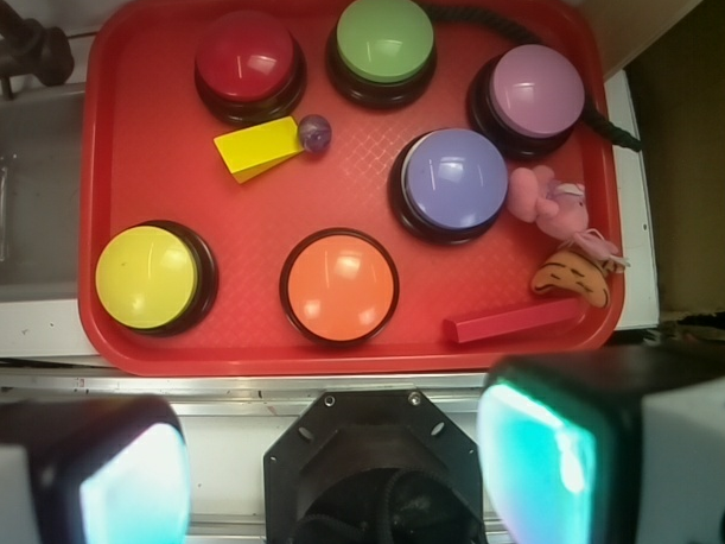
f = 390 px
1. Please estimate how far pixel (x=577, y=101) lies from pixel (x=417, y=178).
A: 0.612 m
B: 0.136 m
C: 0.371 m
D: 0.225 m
B
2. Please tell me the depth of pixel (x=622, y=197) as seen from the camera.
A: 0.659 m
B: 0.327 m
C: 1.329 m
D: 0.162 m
B
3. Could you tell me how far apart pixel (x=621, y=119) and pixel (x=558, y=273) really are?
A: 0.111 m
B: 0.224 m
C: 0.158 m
C
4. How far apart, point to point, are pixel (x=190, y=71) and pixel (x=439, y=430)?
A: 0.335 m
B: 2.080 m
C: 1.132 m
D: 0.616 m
A
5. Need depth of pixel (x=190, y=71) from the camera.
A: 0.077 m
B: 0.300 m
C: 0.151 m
B
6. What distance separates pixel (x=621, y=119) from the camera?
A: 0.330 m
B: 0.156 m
A
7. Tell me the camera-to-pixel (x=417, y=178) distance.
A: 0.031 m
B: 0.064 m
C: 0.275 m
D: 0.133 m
C
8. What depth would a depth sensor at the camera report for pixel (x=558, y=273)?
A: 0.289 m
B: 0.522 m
A
